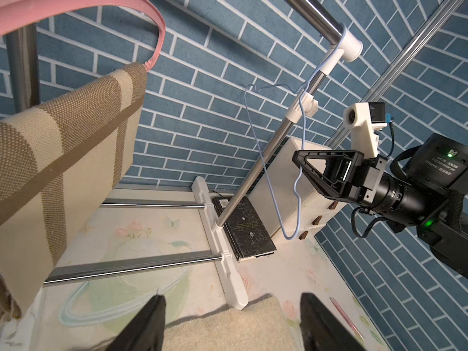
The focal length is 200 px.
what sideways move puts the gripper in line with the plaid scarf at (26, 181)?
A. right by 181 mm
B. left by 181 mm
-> B. left by 181 mm
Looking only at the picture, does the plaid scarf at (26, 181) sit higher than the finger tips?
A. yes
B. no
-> A. yes
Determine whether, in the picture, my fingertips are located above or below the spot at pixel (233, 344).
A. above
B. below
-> A. above
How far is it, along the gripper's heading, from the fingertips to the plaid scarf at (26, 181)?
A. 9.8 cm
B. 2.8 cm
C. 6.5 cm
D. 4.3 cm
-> A. 9.8 cm
